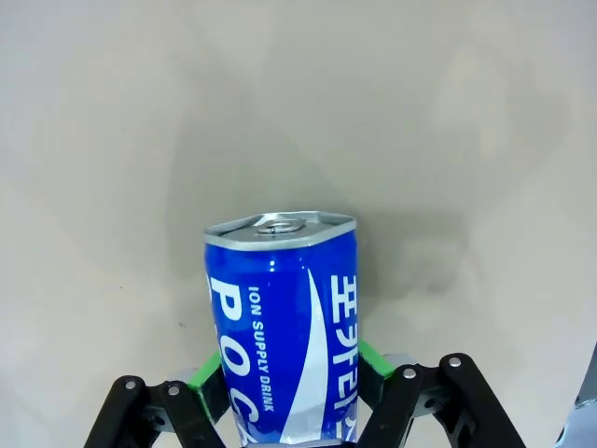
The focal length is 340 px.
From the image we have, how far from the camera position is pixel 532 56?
128 mm

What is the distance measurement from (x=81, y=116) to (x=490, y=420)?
22.0 centimetres

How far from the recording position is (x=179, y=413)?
84mm

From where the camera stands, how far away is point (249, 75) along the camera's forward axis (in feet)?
0.461

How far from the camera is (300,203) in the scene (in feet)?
0.488

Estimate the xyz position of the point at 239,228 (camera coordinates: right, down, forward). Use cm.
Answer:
(-2.0, -0.1, 11.2)

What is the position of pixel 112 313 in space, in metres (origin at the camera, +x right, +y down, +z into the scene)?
(-0.105, 0.047, 0.166)

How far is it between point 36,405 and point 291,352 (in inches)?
10.45

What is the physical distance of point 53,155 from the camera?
0.153m

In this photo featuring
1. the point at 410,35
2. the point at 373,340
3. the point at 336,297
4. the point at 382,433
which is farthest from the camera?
the point at 373,340

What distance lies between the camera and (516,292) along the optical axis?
0.489 ft

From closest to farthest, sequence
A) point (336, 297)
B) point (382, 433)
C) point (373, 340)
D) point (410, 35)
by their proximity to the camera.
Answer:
point (382, 433) < point (336, 297) < point (410, 35) < point (373, 340)

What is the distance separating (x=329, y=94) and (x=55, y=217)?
0.165 m

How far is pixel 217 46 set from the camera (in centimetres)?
13.9

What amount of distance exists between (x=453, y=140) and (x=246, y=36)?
0.107 metres

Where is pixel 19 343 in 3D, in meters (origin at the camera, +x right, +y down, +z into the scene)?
(-0.213, 0.086, 0.181)

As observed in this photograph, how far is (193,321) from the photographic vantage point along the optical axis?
16.3 cm

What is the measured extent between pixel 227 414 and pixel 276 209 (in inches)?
4.83

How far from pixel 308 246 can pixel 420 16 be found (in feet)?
0.414

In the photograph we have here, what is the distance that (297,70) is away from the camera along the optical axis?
5.47 inches

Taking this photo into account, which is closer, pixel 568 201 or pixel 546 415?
pixel 568 201

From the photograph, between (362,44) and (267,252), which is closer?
(267,252)

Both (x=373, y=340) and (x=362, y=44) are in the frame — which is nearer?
(x=362, y=44)
